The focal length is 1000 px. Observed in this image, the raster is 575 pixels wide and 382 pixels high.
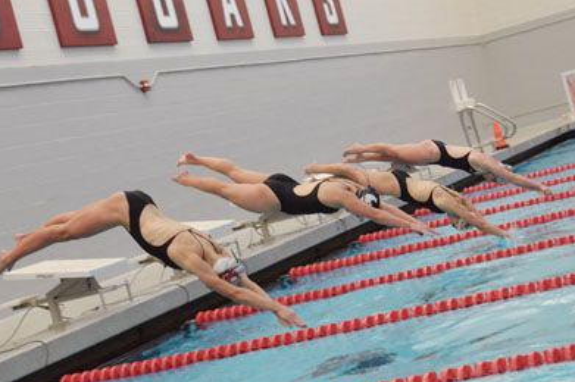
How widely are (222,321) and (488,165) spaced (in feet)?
8.17

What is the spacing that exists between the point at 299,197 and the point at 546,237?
1784 mm

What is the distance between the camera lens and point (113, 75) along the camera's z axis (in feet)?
31.2

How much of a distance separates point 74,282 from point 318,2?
8124 mm

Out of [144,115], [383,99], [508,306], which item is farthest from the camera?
[383,99]

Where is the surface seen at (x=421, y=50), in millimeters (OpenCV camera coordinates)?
(2299, -2412, 16995)

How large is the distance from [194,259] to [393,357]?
1243 millimetres

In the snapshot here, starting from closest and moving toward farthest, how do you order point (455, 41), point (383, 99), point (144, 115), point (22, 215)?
1. point (22, 215)
2. point (144, 115)
3. point (383, 99)
4. point (455, 41)

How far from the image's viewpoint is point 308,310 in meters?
6.64

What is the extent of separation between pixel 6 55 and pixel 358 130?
6618 mm

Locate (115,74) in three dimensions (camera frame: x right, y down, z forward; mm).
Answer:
(-1649, -1121, 9536)

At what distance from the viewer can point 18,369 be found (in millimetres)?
5600

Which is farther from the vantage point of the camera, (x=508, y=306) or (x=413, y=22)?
(x=413, y=22)

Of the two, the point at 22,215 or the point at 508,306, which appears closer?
the point at 508,306

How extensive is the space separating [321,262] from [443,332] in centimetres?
373

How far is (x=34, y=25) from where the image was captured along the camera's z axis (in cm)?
873

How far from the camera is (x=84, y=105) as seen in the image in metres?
9.11

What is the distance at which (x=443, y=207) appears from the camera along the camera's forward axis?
6757mm

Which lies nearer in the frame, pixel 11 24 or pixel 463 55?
pixel 11 24

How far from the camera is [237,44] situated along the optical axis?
11620mm

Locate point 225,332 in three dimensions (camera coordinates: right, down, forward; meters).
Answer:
(-0.41, 0.94, 6.61)

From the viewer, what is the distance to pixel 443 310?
18.4 feet

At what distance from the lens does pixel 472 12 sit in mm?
20062
